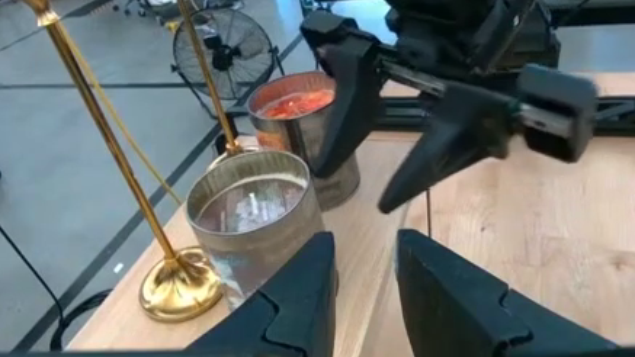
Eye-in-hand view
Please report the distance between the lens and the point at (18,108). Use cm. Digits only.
337.6
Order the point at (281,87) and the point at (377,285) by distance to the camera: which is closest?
point at (377,285)
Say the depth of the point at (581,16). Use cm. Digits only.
85.3
